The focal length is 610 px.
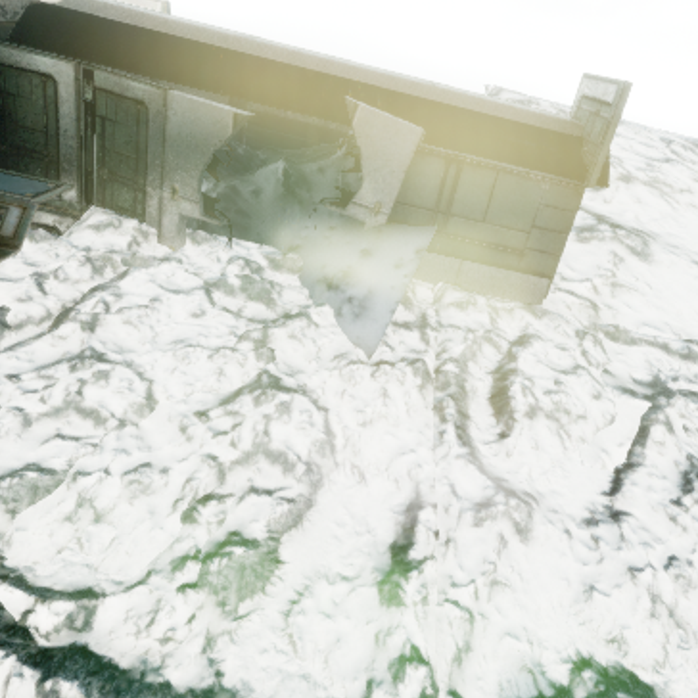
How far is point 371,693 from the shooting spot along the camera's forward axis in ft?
18.5

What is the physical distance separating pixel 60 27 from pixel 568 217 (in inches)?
378

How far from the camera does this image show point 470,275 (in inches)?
466

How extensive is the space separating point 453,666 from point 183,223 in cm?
843

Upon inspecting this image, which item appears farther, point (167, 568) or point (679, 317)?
point (679, 317)

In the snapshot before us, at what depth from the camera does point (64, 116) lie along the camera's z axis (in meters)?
11.4

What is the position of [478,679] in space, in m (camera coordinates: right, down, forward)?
(1.30, 3.28, 5.95)

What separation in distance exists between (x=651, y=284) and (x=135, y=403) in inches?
446

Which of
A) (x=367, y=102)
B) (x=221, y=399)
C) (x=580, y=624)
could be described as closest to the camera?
(x=580, y=624)

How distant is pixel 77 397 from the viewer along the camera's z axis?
7.80 metres

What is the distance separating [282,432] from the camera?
312 inches

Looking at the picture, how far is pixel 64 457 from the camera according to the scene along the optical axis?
7189mm

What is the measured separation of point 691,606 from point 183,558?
582 cm

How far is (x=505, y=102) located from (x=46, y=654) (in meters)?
11.6

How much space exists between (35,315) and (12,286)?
0.66 meters

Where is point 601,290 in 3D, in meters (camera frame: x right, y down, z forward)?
(5.47, -1.26, 12.79)

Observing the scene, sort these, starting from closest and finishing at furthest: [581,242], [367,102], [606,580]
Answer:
[606,580] < [367,102] < [581,242]

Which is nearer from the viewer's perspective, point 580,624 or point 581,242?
point 580,624

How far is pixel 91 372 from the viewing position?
318 inches

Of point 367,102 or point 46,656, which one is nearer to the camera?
point 46,656

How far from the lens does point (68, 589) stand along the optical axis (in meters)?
6.07

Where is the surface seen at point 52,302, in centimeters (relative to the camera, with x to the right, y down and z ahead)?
(-425, -68, 940)

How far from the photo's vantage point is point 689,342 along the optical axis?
1169cm
